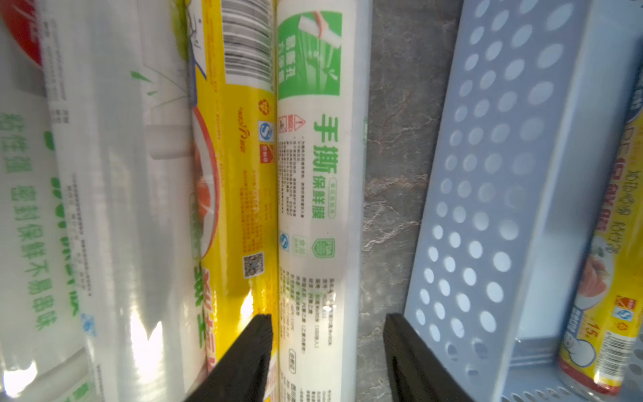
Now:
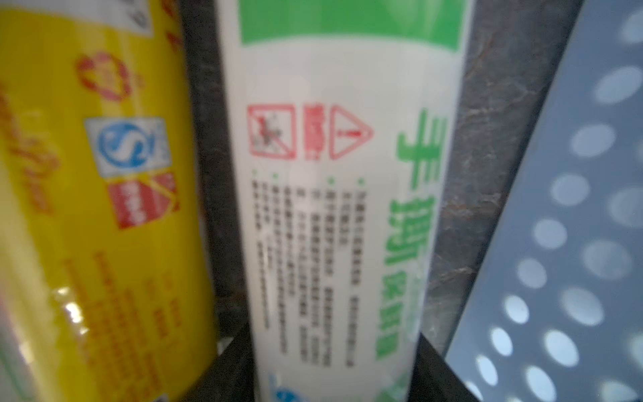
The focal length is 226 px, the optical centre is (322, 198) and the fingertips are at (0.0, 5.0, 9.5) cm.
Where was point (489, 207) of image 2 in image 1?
[422, 182]
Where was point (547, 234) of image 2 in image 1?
[445, 187]
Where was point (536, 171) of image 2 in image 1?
[439, 157]
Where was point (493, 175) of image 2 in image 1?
[421, 163]
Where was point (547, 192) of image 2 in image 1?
[444, 166]
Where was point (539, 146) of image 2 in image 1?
[439, 145]
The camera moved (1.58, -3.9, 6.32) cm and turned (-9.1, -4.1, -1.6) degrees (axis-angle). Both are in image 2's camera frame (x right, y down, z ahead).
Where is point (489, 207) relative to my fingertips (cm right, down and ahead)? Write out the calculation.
Match in image 1: (422, 182)
Lens distortion: small
Without the rotation = (422, 182) rotated by (9.1, 4.1, 1.6) degrees = (446, 147)
Shift in y = 147 - 207 = -60 px
Pixels from centre = 147 - 198 = -51 px
Depth = (focal length * move down - pixels from centre * move ahead) / shift = (226 * (-3.9) - (-51) * 6.32) / (-60) = (-881.4 - (-322.32)) / (-60) = -559.08 / (-60) = 9.3 cm
Right of the camera = (x - centre x) * depth / focal length = (489 - 322) * 9.3 / 226 = 6.9 cm
Down from the camera = (y - centre y) * depth / focal length = (207 - 198) * 9.3 / 226 = 0.4 cm
Offset = (right, down, depth) - fingertips = (6.9, 0.4, 9.3) - (0.0, 5.0, 9.5) = (6.9, -4.6, -0.2) cm
Is that point where the fingertips would close? no
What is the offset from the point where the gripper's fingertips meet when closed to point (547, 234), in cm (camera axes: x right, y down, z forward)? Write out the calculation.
Match in image 1: (445, 187)
Lens distortion: small
Without the rotation = (445, 187) rotated by (9.1, 4.1, 1.6) degrees = (470, 153)
Shift in y = 153 - 234 = -81 px
Pixels from centre = 153 - 198 = -45 px
Depth = (focal length * move down - pixels from centre * move ahead) / shift = (226 * (-3.9) - (-45) * 6.32) / (-81) = (-881.4 - (-284.4)) / (-81) = -597 / (-81) = 7.4 cm
Right of the camera = (x - centre x) * depth / focal length = (547 - 322) * 7.4 / 226 = 7.4 cm
Down from the camera = (y - centre y) * depth / focal length = (234 - 198) * 7.4 / 226 = 1.2 cm
Offset = (right, down, depth) - fingertips = (7.4, 1.2, 7.4) - (0.0, 5.0, 9.5) = (7.4, -3.8, -2.1) cm
Is that point where the fingertips would close? no
